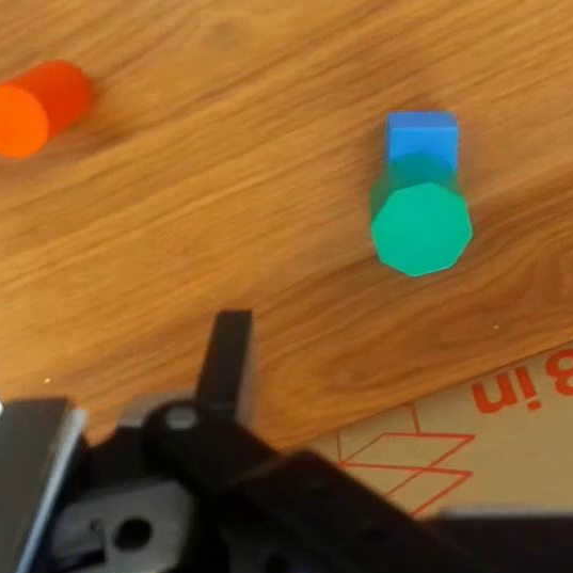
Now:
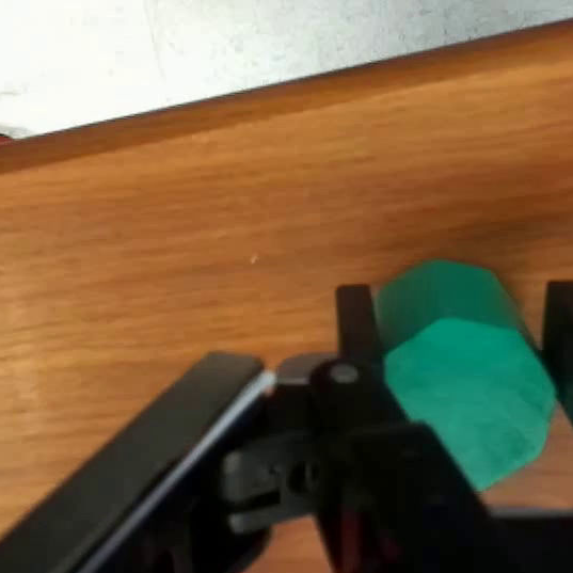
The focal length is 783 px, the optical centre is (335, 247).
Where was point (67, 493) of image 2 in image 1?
on the gripper
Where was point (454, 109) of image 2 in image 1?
out of view
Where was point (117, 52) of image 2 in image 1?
out of view
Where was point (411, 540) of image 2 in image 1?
on the gripper
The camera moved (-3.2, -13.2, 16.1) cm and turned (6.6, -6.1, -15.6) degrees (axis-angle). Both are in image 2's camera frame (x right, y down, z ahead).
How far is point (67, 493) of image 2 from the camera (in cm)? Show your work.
In image 1: it moves with the camera, so can't triangulate
Depth ~ 9.7 cm
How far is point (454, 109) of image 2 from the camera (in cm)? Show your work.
In image 1: out of view, so can't triangulate
Depth ~ 19.0 cm
